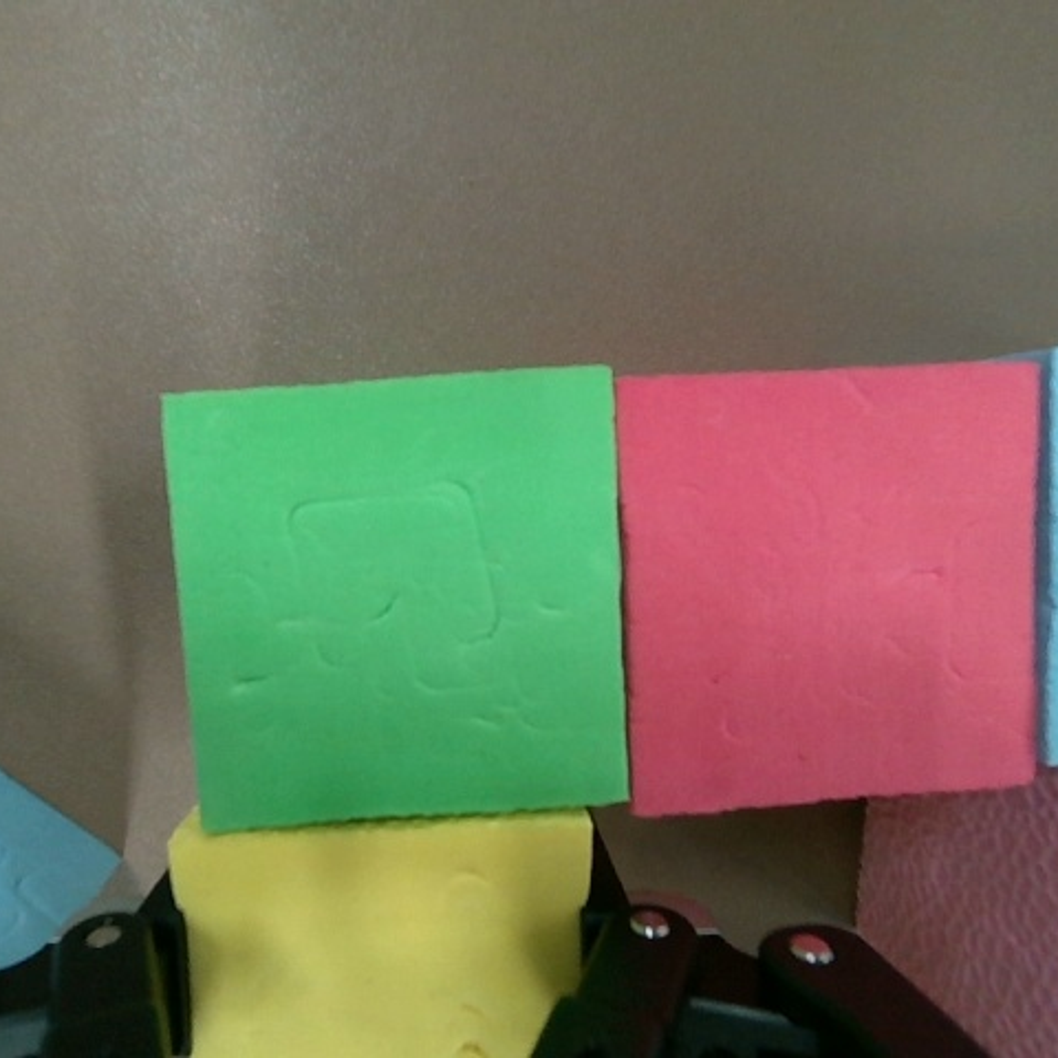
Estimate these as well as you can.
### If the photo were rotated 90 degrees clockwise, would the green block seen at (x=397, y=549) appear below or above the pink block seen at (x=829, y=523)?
Above

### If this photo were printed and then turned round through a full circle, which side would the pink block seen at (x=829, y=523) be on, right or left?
Right

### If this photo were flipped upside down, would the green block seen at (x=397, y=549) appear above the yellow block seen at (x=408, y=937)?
No

